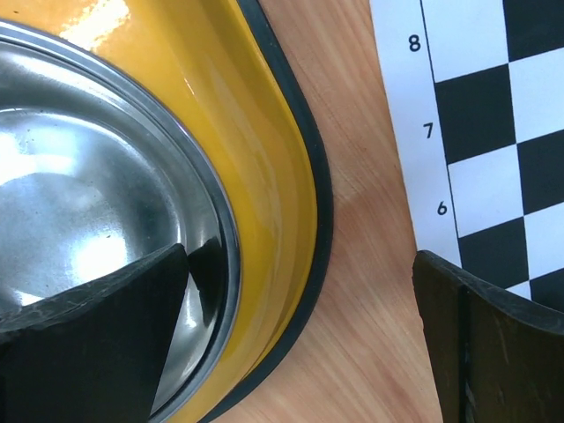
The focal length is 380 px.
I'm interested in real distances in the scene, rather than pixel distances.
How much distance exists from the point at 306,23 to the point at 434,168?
83mm

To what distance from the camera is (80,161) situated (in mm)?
146

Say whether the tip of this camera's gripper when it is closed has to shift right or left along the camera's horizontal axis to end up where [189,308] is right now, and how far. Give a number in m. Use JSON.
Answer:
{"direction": "left", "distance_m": 0.045}

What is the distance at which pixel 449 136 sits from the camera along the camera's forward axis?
164mm

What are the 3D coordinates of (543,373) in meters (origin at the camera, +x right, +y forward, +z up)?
(0.044, 0.059, -0.027)

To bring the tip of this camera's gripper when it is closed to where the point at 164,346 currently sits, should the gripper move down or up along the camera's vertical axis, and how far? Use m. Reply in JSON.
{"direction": "down", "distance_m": 0.028}

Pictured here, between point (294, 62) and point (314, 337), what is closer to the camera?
point (294, 62)

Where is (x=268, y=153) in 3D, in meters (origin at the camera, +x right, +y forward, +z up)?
(-0.005, 0.149, 0.023)

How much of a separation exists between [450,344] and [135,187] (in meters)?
0.122

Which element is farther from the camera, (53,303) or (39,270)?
(39,270)

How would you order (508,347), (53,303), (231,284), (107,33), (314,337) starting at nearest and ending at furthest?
(508,347) → (53,303) → (107,33) → (231,284) → (314,337)

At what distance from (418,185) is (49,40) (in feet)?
0.482

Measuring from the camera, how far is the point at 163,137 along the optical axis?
135 millimetres

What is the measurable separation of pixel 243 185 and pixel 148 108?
4.1cm

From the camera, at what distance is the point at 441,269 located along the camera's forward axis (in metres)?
0.111

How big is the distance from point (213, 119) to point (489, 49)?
0.122 m

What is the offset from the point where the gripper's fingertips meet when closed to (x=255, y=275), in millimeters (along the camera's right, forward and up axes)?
(-18, 5, -9)

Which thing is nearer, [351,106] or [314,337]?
[351,106]

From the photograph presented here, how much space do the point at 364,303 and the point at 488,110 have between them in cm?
10.6

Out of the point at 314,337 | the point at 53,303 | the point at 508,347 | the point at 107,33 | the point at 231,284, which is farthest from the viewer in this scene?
the point at 314,337

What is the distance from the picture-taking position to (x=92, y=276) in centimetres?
15.9

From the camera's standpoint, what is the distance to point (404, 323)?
0.186 meters

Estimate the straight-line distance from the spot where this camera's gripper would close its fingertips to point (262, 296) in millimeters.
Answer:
26

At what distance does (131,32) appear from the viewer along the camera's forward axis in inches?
5.08

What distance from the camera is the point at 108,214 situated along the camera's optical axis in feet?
0.502

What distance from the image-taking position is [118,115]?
5.29 inches

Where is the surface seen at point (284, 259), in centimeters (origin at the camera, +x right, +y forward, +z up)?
(0.1, 16.0, -2.0)
